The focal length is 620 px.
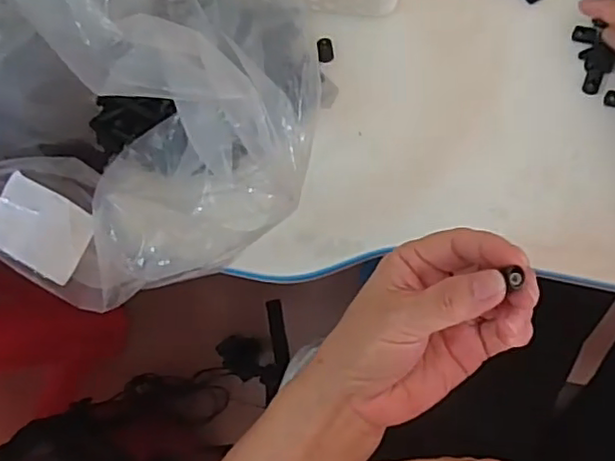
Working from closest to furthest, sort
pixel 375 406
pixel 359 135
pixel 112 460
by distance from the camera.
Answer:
pixel 375 406 → pixel 359 135 → pixel 112 460

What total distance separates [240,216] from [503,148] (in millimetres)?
193

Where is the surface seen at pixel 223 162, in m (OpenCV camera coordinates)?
(-0.043, -0.036, 0.333)

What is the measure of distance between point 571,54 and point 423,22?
0.339 feet

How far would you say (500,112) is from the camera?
425 millimetres

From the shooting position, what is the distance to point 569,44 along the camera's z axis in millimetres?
418

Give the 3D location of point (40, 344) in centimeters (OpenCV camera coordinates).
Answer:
(-39.6, 17.1, 95.3)

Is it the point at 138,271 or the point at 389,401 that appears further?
the point at 138,271

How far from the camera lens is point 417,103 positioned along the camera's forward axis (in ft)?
1.418

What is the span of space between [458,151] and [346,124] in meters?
0.080

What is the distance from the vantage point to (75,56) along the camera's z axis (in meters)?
0.273

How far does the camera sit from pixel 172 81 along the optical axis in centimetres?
30.8

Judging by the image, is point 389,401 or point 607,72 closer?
point 389,401

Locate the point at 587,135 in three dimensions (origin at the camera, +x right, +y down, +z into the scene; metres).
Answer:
(0.188, -0.064, 0.410)

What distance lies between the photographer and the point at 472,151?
16.72 inches

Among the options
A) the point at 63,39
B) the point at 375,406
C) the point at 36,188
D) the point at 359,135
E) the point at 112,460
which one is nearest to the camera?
the point at 63,39

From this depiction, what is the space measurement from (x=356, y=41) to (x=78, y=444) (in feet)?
1.989

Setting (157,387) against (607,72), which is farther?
(157,387)

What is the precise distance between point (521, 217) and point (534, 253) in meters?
0.026

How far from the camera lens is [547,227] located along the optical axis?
16.04 inches

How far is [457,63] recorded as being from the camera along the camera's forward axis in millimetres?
432

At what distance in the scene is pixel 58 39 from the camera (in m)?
0.273

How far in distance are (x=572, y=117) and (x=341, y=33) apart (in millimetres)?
169
